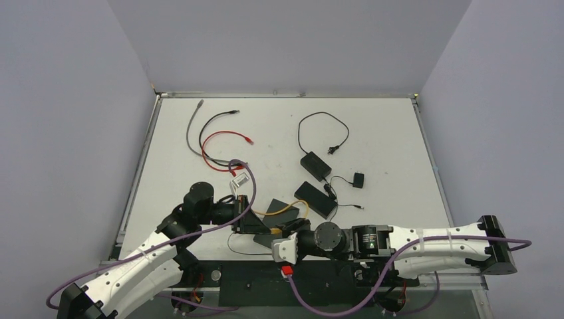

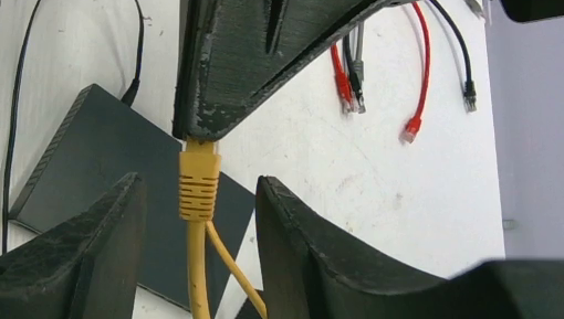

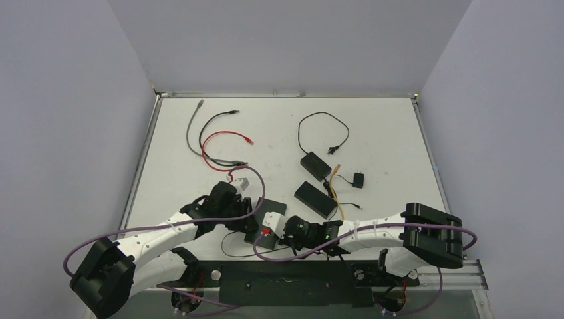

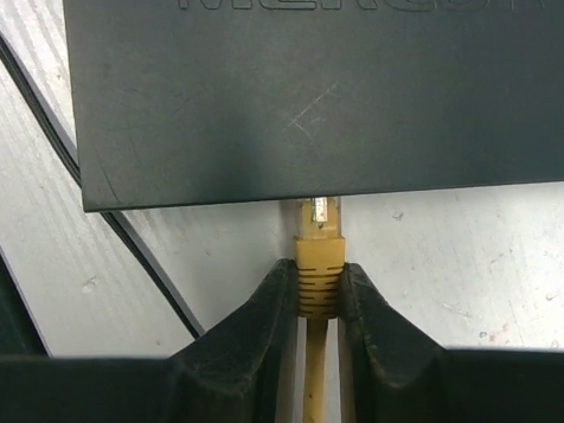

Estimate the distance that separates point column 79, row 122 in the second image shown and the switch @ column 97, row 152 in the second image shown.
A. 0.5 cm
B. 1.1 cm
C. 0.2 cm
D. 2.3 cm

D

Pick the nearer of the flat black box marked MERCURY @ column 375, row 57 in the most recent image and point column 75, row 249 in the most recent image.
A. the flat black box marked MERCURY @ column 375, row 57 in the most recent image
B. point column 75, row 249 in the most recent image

A

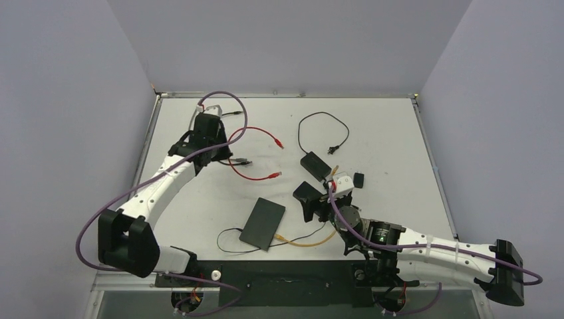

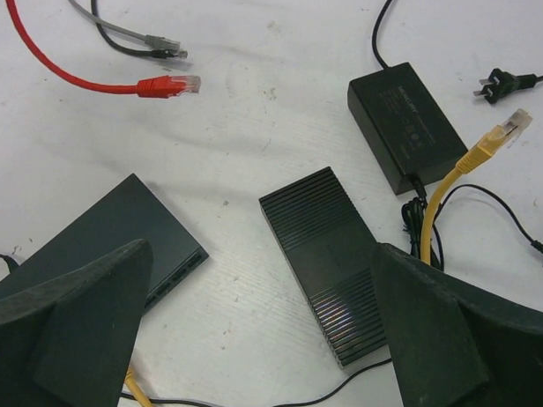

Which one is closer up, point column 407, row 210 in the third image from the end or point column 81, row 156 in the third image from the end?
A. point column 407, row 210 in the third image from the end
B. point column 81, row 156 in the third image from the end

B

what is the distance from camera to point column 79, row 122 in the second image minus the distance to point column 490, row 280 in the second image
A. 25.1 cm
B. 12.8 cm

A

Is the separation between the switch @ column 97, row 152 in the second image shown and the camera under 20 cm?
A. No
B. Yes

A

